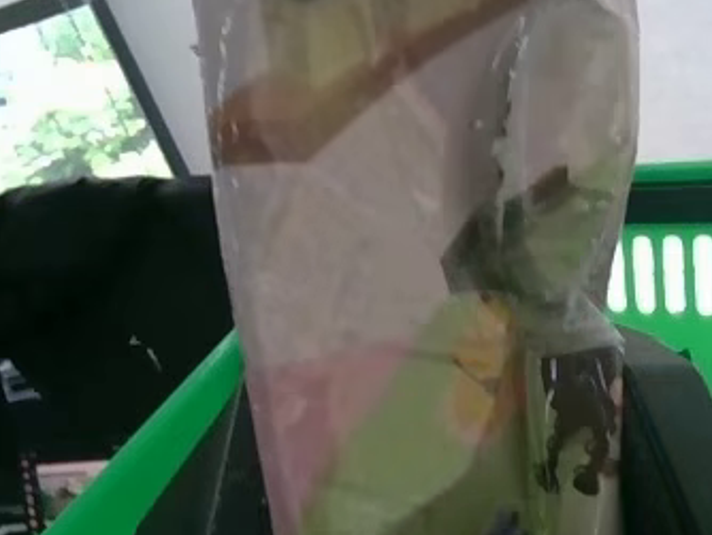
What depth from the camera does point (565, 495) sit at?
0.221ft

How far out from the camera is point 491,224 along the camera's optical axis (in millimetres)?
68

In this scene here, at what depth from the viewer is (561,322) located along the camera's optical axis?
67mm

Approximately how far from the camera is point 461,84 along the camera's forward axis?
0.068 meters

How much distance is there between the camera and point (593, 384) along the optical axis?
0.067 m

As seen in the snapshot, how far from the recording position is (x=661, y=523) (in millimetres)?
63

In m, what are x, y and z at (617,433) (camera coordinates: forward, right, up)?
(0.068, 0.022, -0.014)

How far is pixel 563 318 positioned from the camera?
2.66 inches

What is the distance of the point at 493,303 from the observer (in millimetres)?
67

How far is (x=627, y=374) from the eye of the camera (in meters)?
0.076
